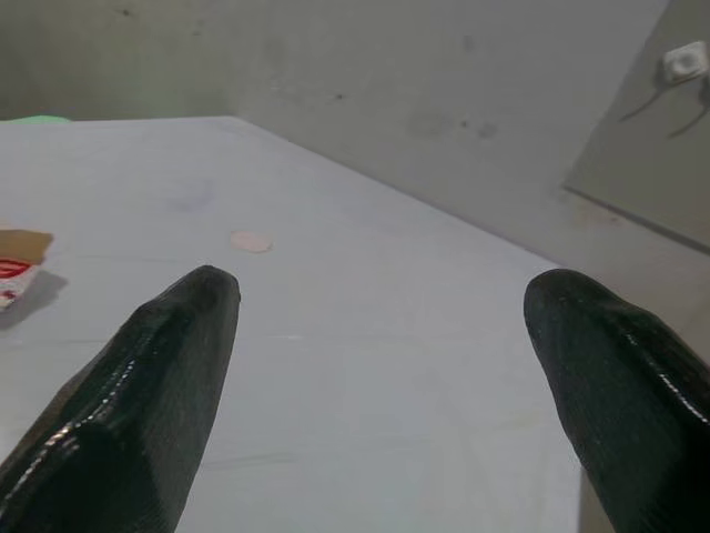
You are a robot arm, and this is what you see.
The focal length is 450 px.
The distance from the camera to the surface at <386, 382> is 15.6 in.
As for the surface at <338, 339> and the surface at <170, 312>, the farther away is the surface at <338, 339>.
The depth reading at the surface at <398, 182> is 35.3 in.
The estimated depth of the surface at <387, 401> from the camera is 14.8 in.
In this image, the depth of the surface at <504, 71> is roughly 32.4 in.
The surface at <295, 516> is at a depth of 10.7 in.
